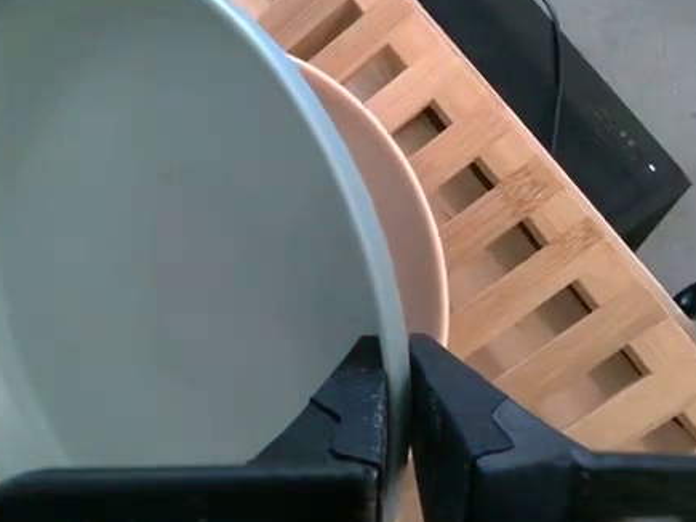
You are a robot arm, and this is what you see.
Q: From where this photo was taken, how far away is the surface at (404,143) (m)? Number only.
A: 0.192
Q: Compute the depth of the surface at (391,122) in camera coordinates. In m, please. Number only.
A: 0.191
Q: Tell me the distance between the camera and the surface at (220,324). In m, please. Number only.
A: 0.141
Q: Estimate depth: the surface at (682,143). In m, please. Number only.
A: 1.077
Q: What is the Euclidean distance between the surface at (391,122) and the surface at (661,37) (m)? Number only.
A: 1.184
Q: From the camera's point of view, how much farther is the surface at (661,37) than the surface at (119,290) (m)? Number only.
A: 0.933
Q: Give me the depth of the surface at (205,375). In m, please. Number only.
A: 0.147
